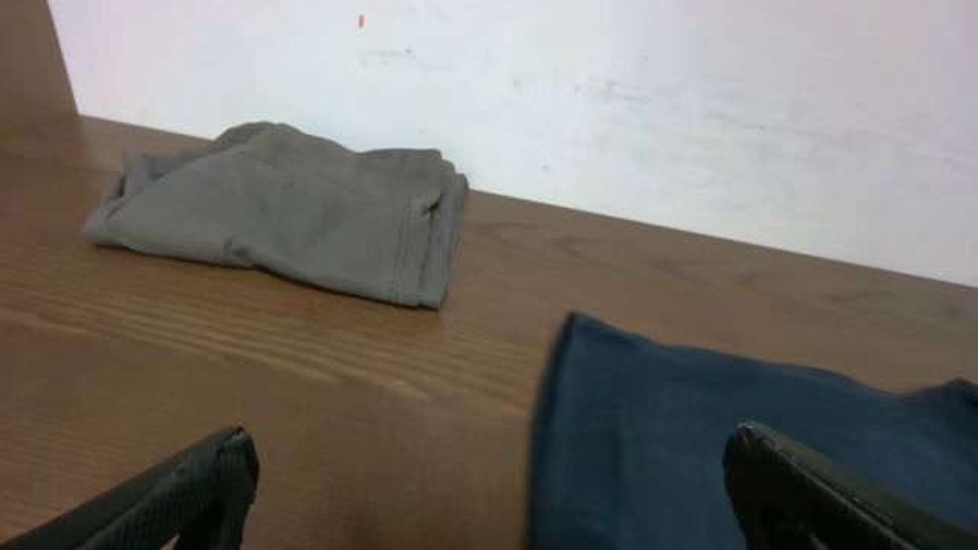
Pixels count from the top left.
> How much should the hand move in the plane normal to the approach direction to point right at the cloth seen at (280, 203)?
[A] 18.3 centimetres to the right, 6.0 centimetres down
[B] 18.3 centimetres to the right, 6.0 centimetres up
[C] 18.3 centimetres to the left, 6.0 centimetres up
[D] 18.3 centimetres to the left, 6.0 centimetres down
[D]
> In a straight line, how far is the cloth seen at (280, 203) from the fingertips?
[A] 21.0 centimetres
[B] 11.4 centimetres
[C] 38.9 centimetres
[C]
